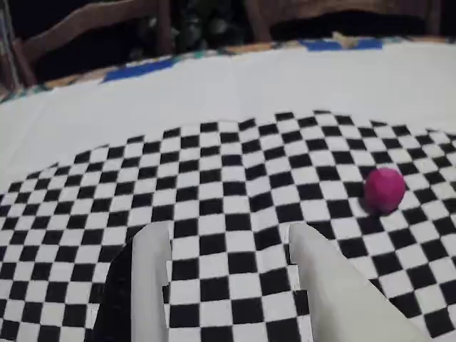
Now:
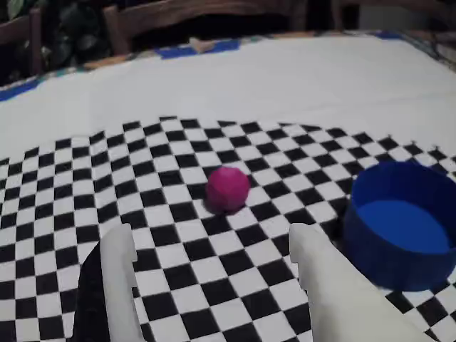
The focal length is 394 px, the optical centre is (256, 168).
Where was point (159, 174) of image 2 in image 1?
[316, 168]
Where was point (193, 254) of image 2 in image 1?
[347, 251]
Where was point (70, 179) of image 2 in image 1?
[219, 164]
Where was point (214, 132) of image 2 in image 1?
[368, 131]
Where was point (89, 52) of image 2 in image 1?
[220, 36]
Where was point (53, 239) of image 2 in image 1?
[197, 224]
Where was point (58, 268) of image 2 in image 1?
[201, 254]
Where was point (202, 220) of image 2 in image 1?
[357, 219]
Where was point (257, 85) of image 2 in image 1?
[404, 88]
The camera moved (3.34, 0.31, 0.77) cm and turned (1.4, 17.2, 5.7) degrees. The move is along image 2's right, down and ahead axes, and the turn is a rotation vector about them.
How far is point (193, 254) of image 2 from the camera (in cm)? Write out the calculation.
In image 1: (347, 251)
Lens distortion: too large to triangulate
Depth by eye ~ 26.7 cm
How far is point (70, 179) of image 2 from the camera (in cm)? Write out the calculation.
In image 1: (219, 164)
Lens distortion: too large to triangulate
Depth by eye ~ 32.4 cm
